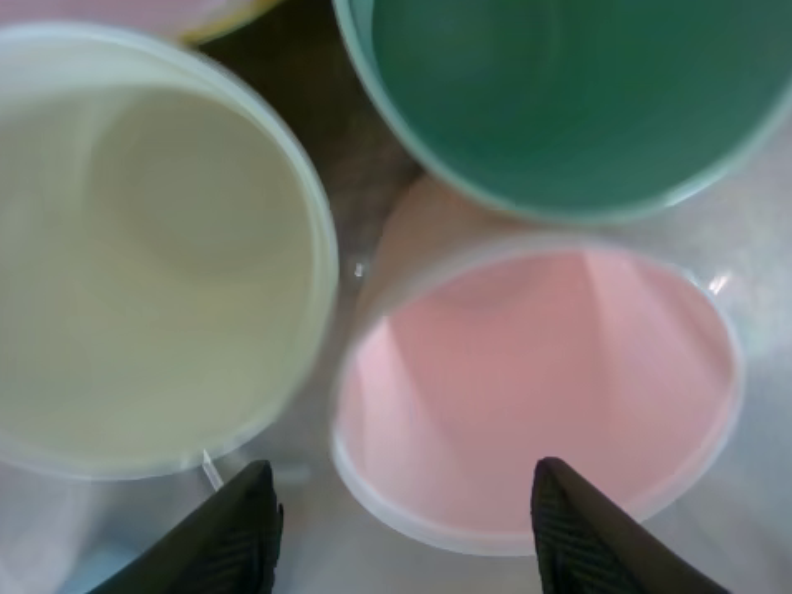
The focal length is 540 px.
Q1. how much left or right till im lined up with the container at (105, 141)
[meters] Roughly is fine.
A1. 0.09 to the left

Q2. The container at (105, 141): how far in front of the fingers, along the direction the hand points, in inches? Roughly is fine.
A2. 4

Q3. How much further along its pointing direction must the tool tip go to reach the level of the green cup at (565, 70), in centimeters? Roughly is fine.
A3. 11

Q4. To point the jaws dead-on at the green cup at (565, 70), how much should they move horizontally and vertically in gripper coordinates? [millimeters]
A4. 48 to the right, 63 up

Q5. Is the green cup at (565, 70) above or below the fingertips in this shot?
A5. above

